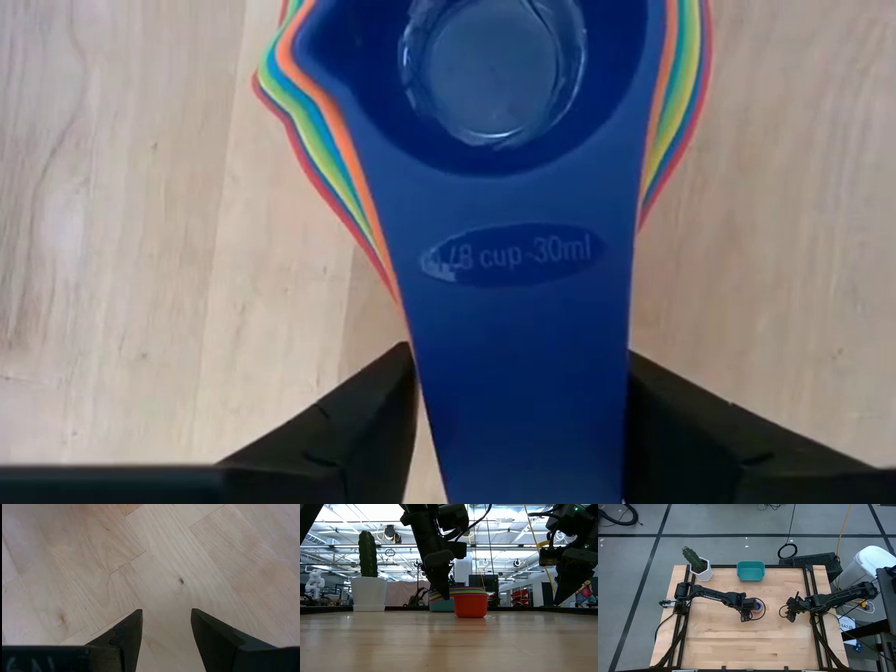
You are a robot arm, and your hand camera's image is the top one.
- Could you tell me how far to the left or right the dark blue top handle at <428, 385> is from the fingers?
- Left 16 mm.
